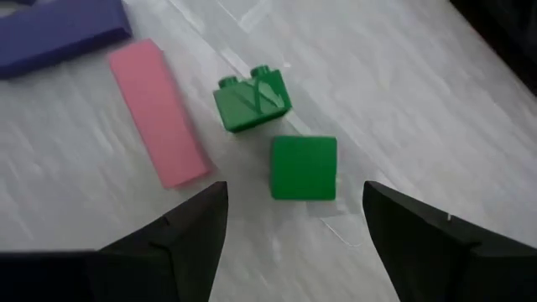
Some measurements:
How far apart are the jaw tips and the pink long block at (x=158, y=111)? In inches, please. No need to be exact.
3
